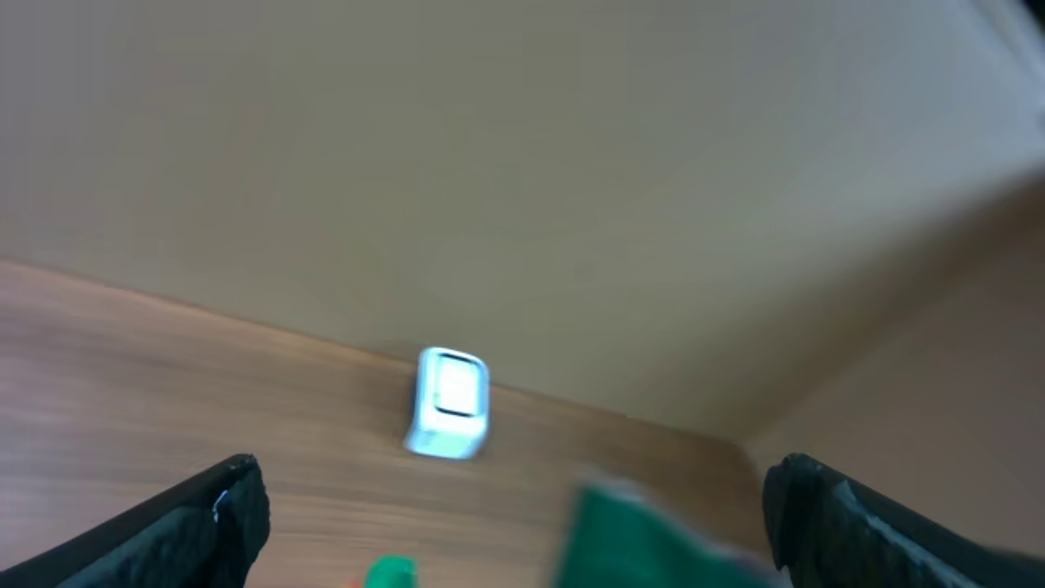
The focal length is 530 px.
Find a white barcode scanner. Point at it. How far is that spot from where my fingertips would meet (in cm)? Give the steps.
Where the fingertips would meet: pixel (518, 482), depth ≈ 9.5 cm
White barcode scanner: pixel (451, 409), depth ≈ 67.5 cm
Ahead = object depth - fingertip depth = 67.5 - 9.5 = 58.0 cm
Right of the fingertips ≈ -9.1 cm
Down from the fingertips ≈ 11.1 cm
Total distance = sqrt(ahead^2 + right^2 + down^2) = sqrt(58.0^2 + (-9.1)^2 + 11.1^2) = 59.7 cm
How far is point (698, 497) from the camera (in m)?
0.907
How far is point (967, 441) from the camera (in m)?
0.790
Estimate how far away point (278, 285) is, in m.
0.664
